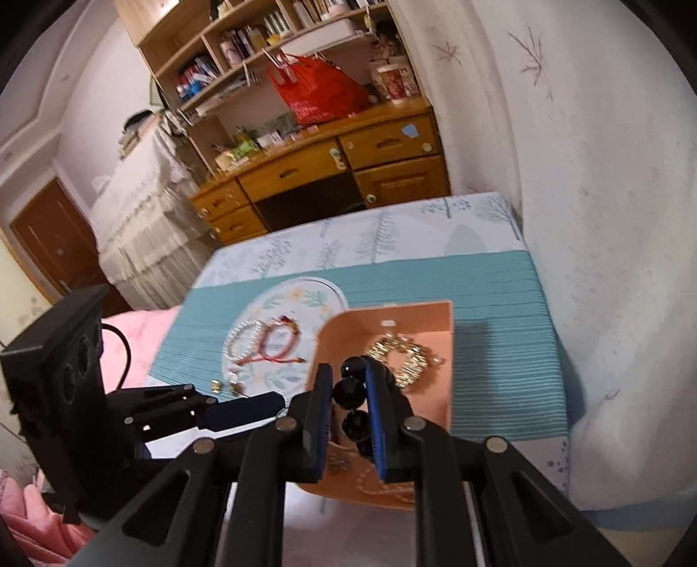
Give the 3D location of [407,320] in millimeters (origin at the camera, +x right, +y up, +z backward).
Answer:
(58, -37, -261)

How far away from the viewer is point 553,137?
132 millimetres

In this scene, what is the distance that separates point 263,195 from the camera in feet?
3.614

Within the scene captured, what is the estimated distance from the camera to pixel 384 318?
26.6 cm

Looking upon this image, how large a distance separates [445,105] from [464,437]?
587 mm

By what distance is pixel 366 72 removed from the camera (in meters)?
1.009

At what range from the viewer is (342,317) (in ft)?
0.891

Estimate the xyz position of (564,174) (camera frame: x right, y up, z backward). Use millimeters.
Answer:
(156, 83, -139)

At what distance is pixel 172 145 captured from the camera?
108.6 cm

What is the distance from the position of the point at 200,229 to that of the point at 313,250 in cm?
116.9

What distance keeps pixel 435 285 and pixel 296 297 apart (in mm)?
199

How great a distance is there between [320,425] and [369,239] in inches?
14.43

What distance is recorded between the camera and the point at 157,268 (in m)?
1.437

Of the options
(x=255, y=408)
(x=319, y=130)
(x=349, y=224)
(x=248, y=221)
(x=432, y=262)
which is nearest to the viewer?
(x=255, y=408)

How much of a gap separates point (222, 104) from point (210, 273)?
978 millimetres

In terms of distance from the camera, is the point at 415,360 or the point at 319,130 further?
the point at 319,130

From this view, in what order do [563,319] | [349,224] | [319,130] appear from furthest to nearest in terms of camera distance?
[319,130] → [349,224] → [563,319]

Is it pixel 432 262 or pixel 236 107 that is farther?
pixel 236 107

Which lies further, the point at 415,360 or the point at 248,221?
the point at 248,221

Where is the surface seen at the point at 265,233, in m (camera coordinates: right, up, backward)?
(-0.401, 0.246, -1.256)

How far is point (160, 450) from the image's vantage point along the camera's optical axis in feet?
0.914

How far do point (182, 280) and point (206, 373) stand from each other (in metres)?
1.413

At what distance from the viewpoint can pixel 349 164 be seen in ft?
3.081
